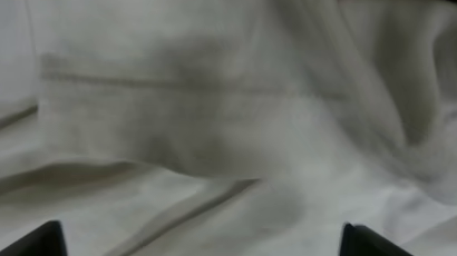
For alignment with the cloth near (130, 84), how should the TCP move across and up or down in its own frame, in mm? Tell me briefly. You'd move 25 mm left and 30 mm up.
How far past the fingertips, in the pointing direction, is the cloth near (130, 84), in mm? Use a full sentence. The remaining forward travel before the fingers are even with the cloth near (130, 84) is 36 mm.
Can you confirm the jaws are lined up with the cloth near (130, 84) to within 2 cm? No
